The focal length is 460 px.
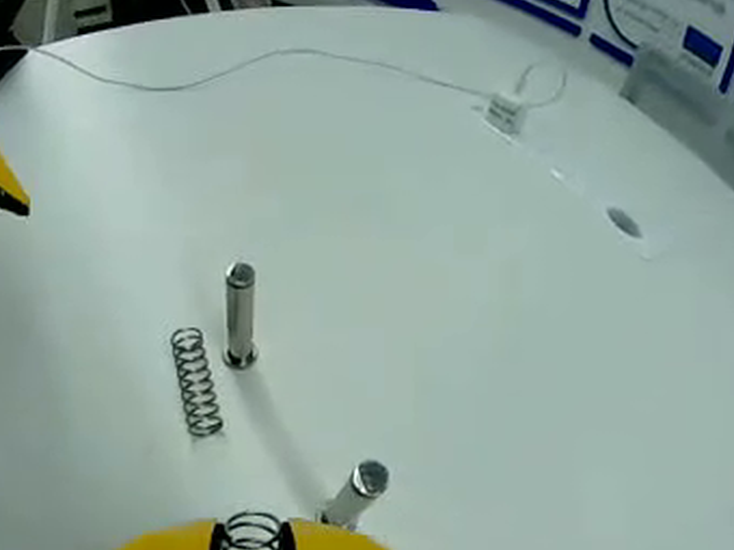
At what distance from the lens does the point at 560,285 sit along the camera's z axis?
0.309 metres

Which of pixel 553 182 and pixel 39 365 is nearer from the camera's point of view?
pixel 39 365

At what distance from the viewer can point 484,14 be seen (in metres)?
2.257

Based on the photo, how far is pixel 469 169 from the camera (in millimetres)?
395

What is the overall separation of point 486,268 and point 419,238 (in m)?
0.050

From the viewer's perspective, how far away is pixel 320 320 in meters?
0.239

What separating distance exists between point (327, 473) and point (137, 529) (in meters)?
0.084

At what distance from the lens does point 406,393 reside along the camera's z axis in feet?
0.719

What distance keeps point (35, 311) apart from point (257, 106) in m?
0.287

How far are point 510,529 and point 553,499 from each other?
0.102 ft

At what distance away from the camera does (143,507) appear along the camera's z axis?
15.0cm

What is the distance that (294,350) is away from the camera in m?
0.222

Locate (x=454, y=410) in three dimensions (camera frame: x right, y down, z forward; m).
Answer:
(0.046, 0.066, 0.218)

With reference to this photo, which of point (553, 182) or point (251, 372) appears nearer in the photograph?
point (251, 372)

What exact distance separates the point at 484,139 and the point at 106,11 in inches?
177.32

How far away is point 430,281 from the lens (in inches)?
10.98

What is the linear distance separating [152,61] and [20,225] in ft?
1.067

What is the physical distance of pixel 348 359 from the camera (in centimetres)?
22.6

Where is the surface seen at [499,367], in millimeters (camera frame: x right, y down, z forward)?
(76, 49, 244)

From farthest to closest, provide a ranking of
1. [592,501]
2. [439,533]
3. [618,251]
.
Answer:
[618,251]
[592,501]
[439,533]

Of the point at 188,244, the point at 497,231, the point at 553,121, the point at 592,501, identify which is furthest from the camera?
the point at 553,121

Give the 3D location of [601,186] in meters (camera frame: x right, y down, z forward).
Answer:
(0.263, -0.098, 0.449)

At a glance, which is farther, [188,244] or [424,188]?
[424,188]
